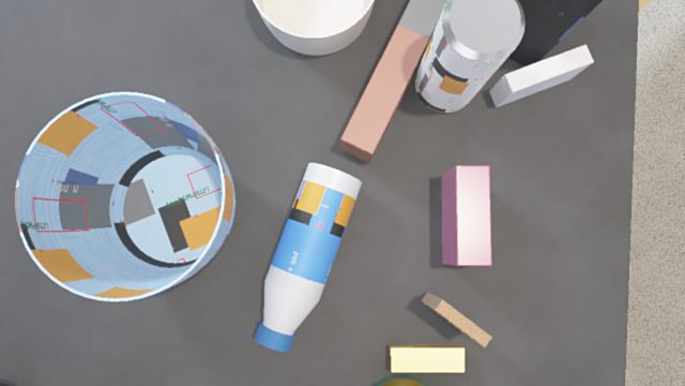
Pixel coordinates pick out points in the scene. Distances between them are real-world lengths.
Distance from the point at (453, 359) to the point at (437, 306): 2.9 inches
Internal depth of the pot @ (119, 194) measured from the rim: 4.6 inches
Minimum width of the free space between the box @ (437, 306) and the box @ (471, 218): 1.1 inches
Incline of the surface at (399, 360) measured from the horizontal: 0°
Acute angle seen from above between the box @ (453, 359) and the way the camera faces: 89°
